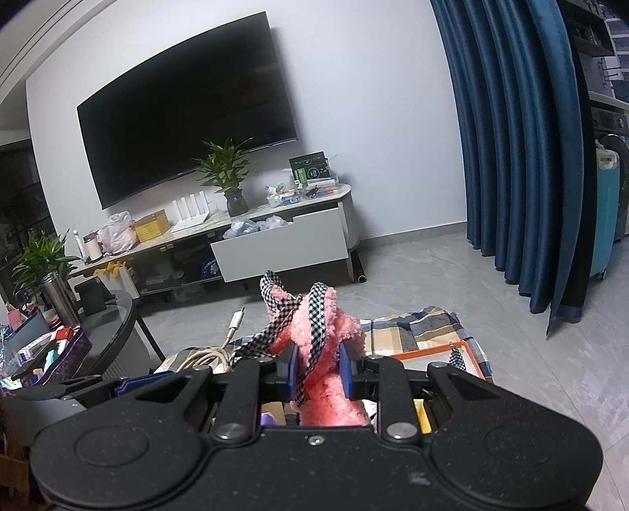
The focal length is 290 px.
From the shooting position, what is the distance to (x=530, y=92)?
2.104 feet

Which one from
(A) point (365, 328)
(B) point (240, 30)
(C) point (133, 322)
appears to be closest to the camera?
(A) point (365, 328)

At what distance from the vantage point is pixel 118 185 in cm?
155.9

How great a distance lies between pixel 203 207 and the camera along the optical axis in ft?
5.359

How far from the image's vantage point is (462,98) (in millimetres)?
1149

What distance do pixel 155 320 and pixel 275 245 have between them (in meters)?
0.958

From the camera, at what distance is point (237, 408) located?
6.6 cm

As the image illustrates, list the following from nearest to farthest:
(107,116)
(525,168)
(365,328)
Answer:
(365,328) < (525,168) < (107,116)

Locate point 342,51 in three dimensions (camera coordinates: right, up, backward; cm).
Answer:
(14.4, 123.4, -127.4)

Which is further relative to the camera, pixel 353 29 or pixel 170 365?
pixel 353 29

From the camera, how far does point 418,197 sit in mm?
1661

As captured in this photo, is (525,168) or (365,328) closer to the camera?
(365,328)

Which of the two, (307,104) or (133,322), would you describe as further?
(307,104)

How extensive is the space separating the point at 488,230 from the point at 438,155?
544 mm

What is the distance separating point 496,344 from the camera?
0.874 m

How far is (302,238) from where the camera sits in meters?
1.284

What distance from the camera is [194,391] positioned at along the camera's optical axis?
76mm

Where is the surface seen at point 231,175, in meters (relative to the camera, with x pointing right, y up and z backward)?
(-0.420, 0.487, -1.352)

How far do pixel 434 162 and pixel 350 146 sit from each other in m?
0.509

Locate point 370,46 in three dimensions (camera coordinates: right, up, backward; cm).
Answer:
(30.2, 126.8, -124.6)

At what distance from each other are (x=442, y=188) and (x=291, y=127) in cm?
96.1

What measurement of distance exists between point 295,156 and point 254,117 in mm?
327

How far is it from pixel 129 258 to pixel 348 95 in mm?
1545
